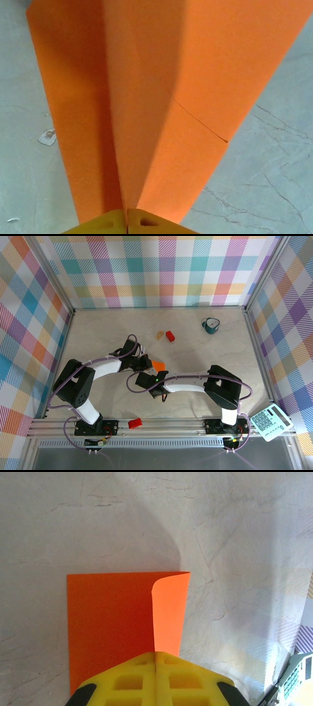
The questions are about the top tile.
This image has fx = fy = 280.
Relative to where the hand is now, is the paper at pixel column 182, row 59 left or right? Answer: Right, no doubt.
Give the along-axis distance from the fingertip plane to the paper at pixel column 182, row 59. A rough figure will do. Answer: Roughly 43 millimetres.
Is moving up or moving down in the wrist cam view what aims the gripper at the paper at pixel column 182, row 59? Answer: Nudge it up.
